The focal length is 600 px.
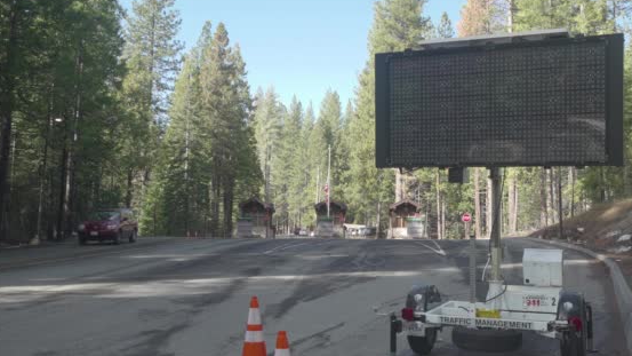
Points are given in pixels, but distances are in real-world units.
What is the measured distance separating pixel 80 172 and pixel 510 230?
35.0 meters

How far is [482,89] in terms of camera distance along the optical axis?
669 cm

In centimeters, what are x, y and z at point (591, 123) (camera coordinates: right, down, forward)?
(282, -56, 614)

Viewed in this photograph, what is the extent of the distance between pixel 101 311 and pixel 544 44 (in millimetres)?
7977

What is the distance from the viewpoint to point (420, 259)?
19.8 meters

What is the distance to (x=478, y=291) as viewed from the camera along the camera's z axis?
10.7 metres

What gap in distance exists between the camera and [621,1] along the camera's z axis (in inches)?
1597

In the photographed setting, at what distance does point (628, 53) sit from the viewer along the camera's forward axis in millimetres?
40236

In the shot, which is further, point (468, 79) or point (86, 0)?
point (86, 0)

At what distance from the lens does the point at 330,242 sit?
29.6 meters

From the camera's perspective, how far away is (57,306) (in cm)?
1064

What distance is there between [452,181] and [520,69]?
142cm

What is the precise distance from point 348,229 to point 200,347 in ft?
227

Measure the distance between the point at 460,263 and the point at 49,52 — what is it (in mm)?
19369

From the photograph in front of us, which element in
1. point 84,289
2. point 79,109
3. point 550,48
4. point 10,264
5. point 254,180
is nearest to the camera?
point 550,48

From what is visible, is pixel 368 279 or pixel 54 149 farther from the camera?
pixel 54 149

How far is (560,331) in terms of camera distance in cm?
616

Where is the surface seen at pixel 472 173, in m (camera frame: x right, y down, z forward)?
(14.54, -0.42, 55.78)

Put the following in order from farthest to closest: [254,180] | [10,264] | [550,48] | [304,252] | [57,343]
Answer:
[254,180] > [304,252] > [10,264] > [57,343] > [550,48]

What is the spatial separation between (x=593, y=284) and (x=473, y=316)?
8567 mm

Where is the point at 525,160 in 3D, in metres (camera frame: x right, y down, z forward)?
(2.21, -0.18, 6.35)

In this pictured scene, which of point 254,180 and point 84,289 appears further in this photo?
point 254,180

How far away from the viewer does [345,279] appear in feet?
48.4
